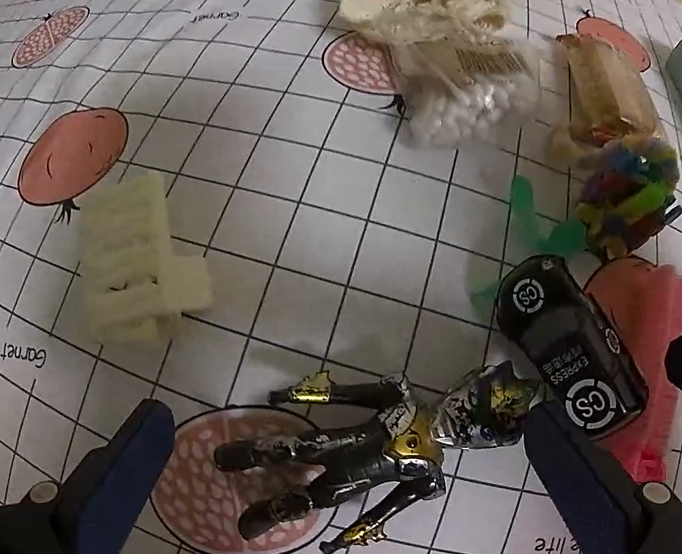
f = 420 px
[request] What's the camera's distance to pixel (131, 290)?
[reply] I'd estimate 11.1 cm.
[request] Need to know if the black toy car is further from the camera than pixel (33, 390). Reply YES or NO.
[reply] NO
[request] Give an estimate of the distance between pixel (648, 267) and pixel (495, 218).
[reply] Approximately 8.8 cm.
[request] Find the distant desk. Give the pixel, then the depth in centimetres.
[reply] I don't see the distant desk anywhere in the frame.
